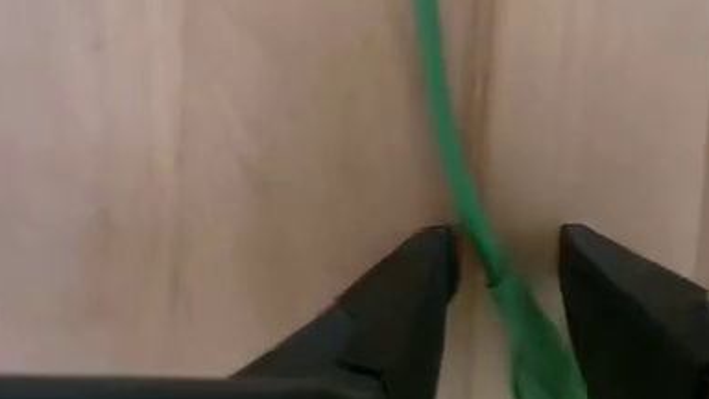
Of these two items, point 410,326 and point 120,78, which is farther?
point 120,78

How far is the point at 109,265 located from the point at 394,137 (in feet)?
0.161

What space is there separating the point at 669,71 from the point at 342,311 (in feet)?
0.215

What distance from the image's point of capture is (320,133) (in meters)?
0.095

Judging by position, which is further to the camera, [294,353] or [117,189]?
[117,189]

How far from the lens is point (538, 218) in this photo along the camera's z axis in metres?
0.097

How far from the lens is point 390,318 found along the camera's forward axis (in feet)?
0.234

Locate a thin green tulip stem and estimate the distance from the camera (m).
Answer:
(438,78), 0.092 m

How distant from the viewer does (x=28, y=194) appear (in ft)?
0.327

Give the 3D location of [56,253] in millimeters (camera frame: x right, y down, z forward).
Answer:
(-46, 8, 101)

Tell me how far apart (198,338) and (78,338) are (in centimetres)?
1.9

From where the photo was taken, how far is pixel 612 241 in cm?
9.1

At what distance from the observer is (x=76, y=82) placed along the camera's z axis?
9.6 centimetres

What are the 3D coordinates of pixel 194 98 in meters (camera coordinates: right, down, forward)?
(-0.024, -0.016, 0.096)

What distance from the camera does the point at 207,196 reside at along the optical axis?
9.9cm

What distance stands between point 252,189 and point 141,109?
2.0 centimetres

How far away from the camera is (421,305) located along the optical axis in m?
0.078
